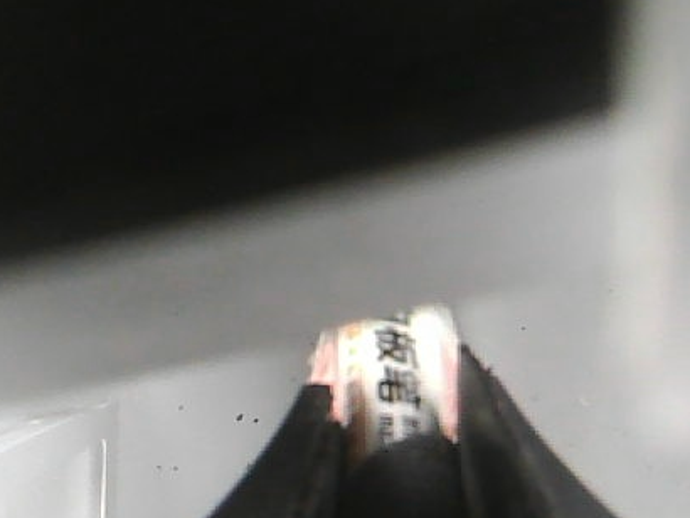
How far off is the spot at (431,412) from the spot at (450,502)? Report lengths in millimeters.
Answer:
approx. 16 millimeters
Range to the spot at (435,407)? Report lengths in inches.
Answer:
approx. 4.1 inches
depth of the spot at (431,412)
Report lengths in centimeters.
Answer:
approx. 10.2 centimeters
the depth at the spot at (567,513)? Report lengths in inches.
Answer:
approx. 2.9 inches
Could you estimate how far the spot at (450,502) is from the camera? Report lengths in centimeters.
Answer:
approx. 8.7 centimeters
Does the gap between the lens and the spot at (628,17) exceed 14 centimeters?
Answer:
yep
